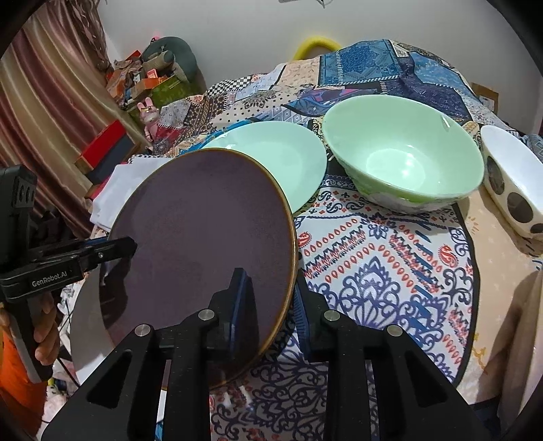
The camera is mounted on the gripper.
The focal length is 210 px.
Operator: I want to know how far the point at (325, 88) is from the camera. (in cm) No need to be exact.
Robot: 46 cm
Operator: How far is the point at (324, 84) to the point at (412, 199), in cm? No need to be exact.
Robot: 55 cm
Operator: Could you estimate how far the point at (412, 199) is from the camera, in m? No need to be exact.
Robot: 0.10 m
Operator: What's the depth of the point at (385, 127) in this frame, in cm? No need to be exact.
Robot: 17 cm
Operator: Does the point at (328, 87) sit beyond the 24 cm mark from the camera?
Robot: yes
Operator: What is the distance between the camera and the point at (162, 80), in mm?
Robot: 1099 mm
